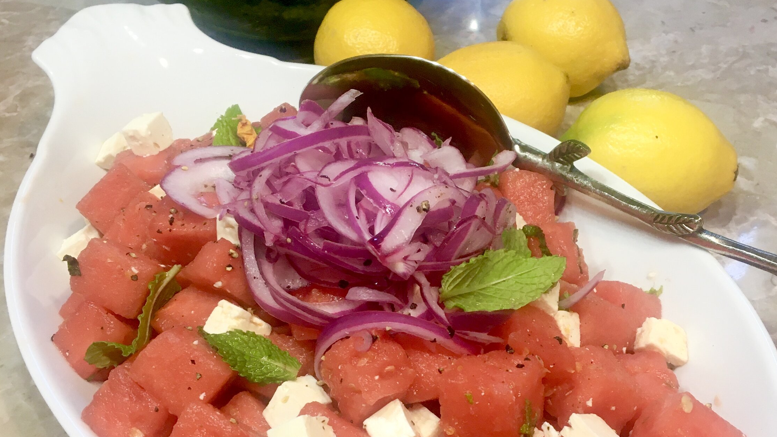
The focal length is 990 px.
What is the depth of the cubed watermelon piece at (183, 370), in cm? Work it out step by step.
Edges: (150, 341), (210, 401)
Physical size ≈ 3.0 cm
Size in the image = √((210 - 150)² + (401 - 341)²) = 85 px
Distance = focal length · physical size / size in the image = 990 · 3.0 / 85 = 34.9 cm
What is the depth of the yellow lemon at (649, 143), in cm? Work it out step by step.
Edges: (595, 100), (727, 192)
Physical size ≈ 6.9 cm
Size in the image = √((727 - 595)² + (192 - 100)²) = 161 px
Distance = focal length · physical size / size in the image = 990 · 6.9 / 161 = 42.4 cm
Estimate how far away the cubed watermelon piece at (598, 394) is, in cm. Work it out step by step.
Edges: (546, 398), (640, 398)
Physical size ≈ 3.4 cm
Size in the image = 640 - 546 = 94 px
Distance = focal length · physical size / size in the image = 990 · 3.4 / 94 = 35.8 cm
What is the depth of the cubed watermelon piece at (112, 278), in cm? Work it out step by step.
Edges: (78, 258), (147, 292)
Physical size ≈ 2.9 cm
Size in the image = √((147 - 78)² + (292 - 258)²) = 77 px
Distance = focal length · physical size / size in the image = 990 · 2.9 / 77 = 37.3 cm
